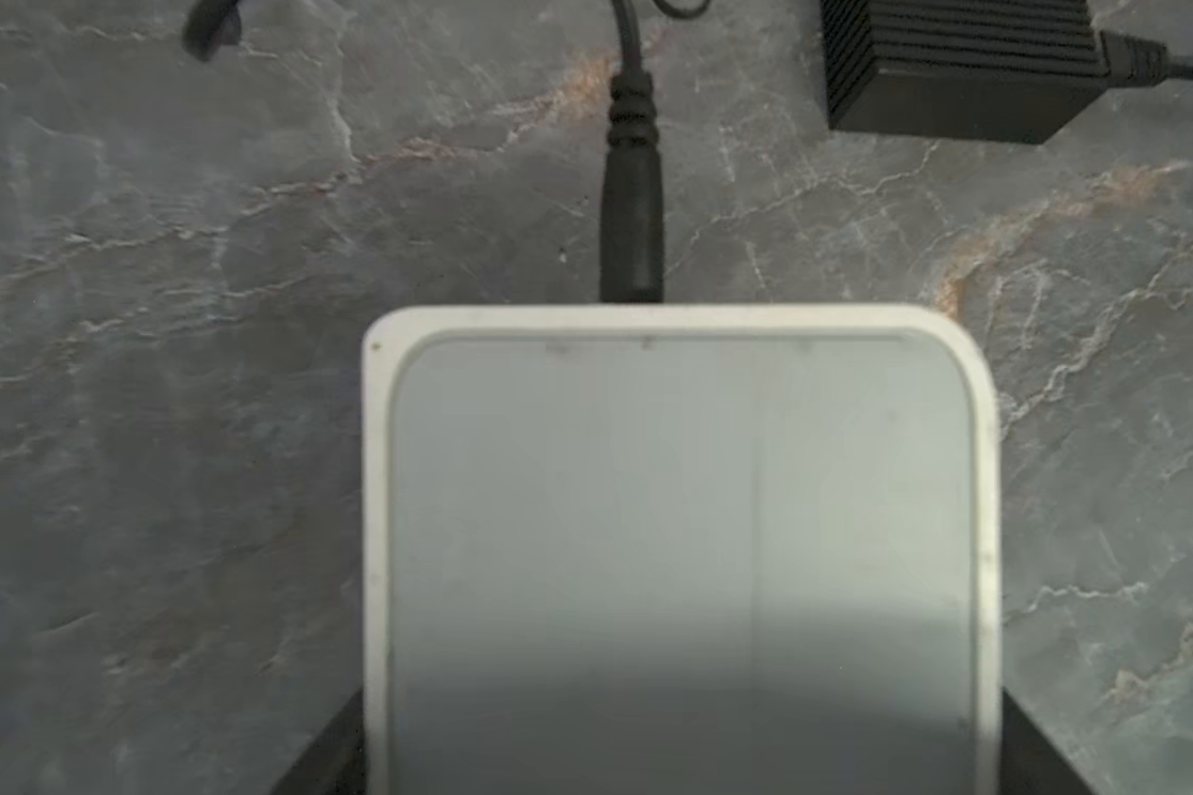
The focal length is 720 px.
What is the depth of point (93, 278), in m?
0.162
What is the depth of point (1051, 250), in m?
0.208
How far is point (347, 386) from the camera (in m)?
0.166
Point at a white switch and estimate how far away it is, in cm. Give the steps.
Location: (678, 628)
Endpoints: (363, 636), (1000, 636)
Size in the image = 1000 - 363 = 637 px
Real size: about 6.5 cm
Distance = focal length * real size / size in the image = 720 * 6.5 / 637 = 7.3 cm
